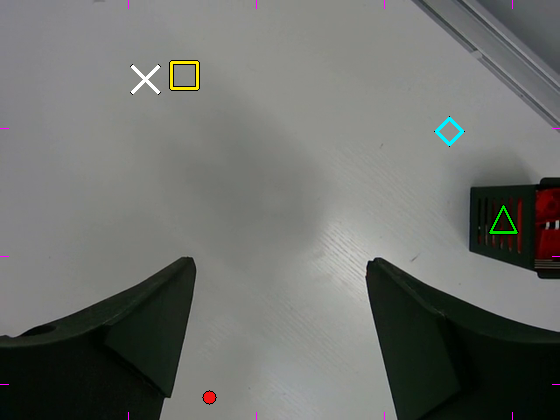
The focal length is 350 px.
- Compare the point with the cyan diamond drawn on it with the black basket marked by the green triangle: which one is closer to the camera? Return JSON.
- {"estimate": "black basket marked by the green triangle"}
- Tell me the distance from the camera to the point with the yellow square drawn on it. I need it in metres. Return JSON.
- {"estimate_m": 0.389}
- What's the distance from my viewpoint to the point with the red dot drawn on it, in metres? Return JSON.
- {"estimate_m": 0.407}
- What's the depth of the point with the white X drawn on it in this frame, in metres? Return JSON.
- {"estimate_m": 0.390}
